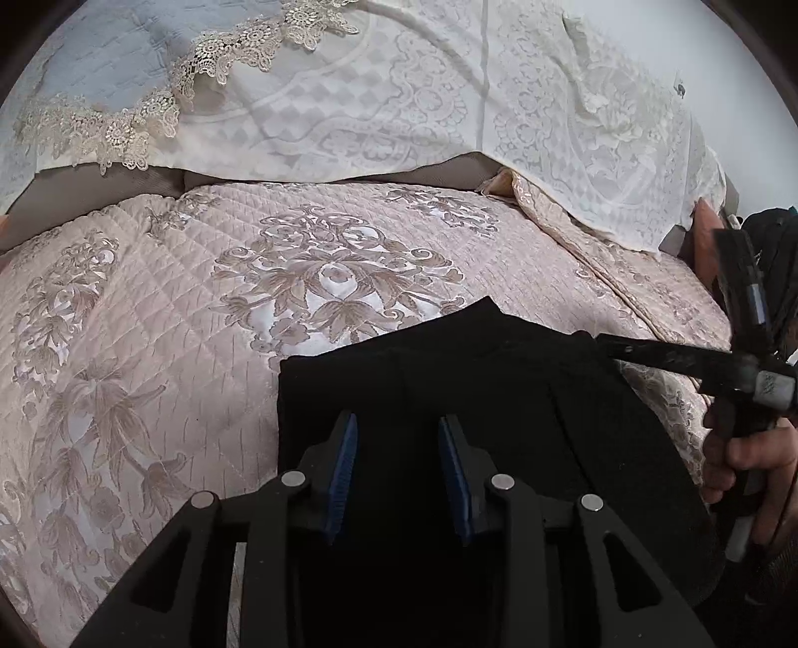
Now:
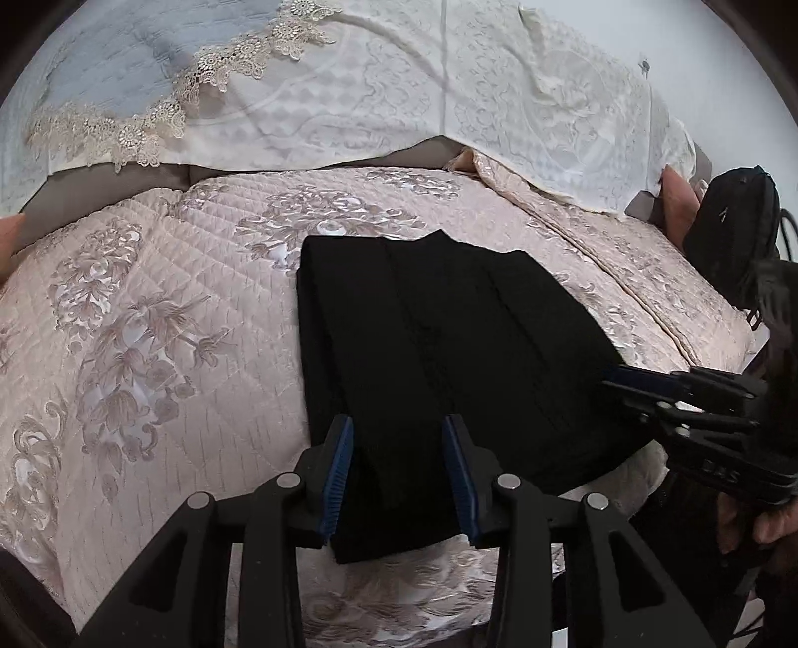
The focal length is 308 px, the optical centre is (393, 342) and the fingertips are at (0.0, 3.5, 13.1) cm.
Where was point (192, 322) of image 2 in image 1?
[142, 430]
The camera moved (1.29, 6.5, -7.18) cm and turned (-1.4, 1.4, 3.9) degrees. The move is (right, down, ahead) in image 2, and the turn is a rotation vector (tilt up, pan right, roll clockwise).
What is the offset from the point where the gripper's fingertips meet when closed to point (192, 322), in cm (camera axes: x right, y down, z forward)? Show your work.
Match in image 1: (142, 430)
Lens distortion: too large to triangulate
Estimated depth: about 18.3 cm
Right of the camera: about -14.2 cm
Down from the camera: about -1.4 cm
From the fingertips = (right, down, depth) - fingertips = (-14.2, -1.4, 18.3) - (0.0, 3.5, 13.1) = (-14.2, -4.9, 5.2) cm
Between the fingers? no
